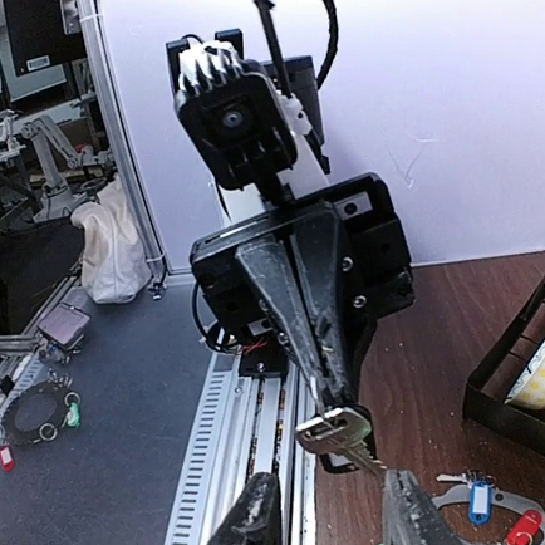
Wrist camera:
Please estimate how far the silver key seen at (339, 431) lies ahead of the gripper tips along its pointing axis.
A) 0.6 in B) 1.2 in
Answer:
B
